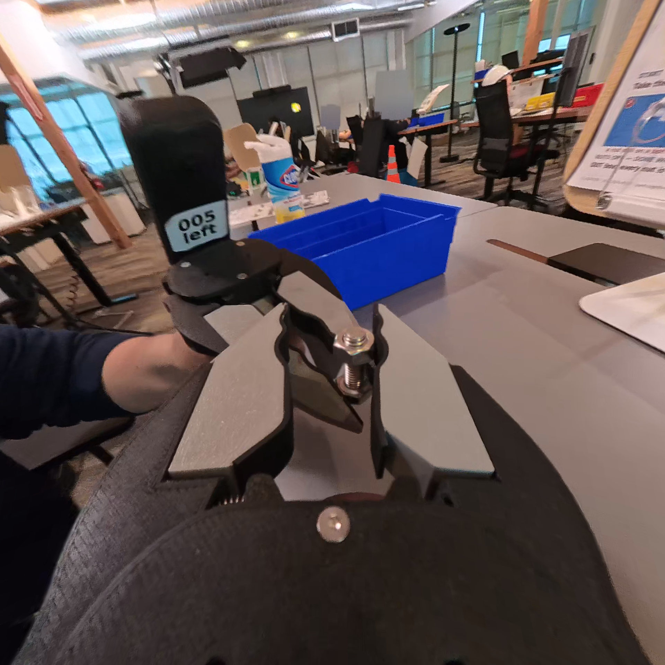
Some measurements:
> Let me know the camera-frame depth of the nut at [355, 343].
11.2 centimetres
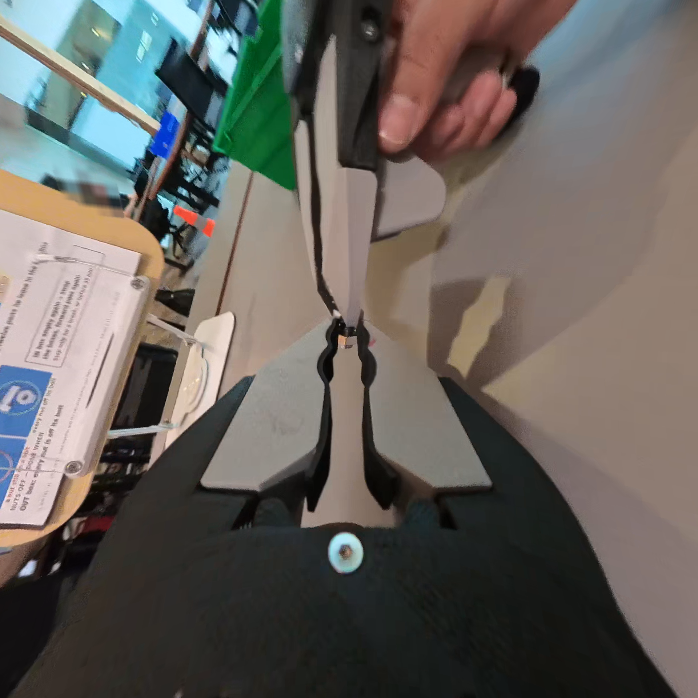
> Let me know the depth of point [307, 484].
7.2 centimetres
